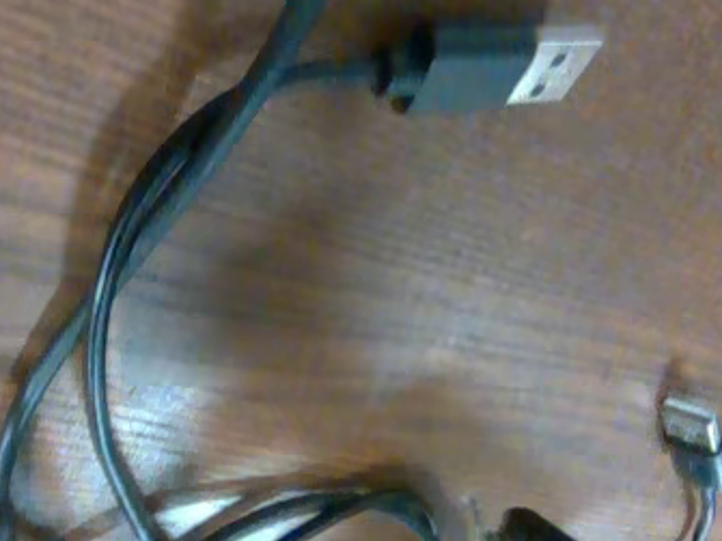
point (565, 7) depth (from camera) (centimetres): 12
depth at point (123, 233) (centimetres): 10
point (255, 225) observed depth (centimetres): 11
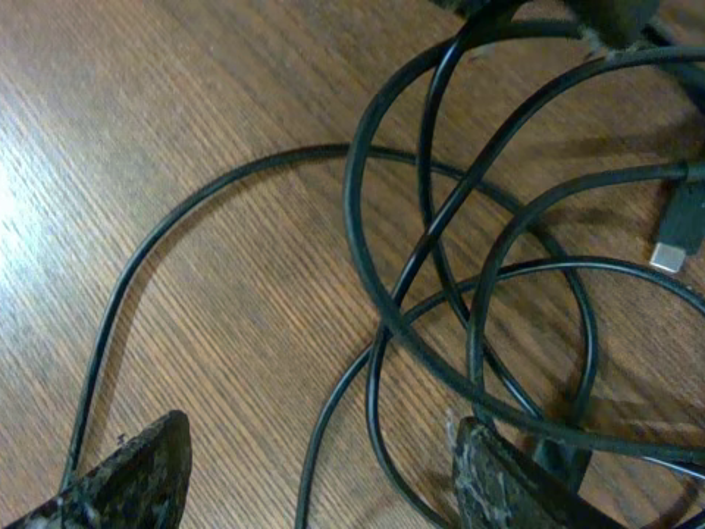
point (473, 181) depth (from camera) (centimetres): 14
depth at point (658, 160) (centimetres): 15
point (376, 244) observed depth (centimetres): 15
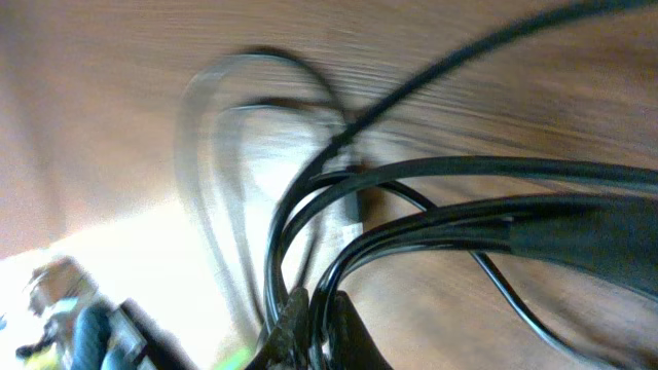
point (188, 175) depth (from camera) (centimetres): 24
depth at point (457, 308) (centimetres): 13
point (459, 298) observed depth (centimetres): 12
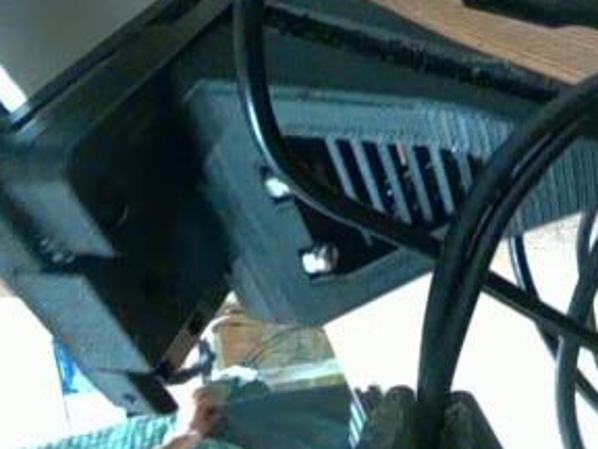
point (430, 77) depth (from camera) (centimetres): 12
depth at point (57, 123) (centimetres): 12
point (237, 217) observed depth (centimetres): 14
